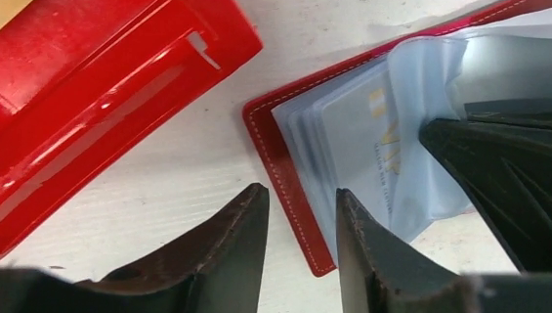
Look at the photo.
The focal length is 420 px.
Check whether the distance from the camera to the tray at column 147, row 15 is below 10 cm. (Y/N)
N.
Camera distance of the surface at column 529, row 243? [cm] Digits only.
15.7
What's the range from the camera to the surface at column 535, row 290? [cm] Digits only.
3.0
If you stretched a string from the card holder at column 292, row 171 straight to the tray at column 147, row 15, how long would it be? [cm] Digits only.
8.7
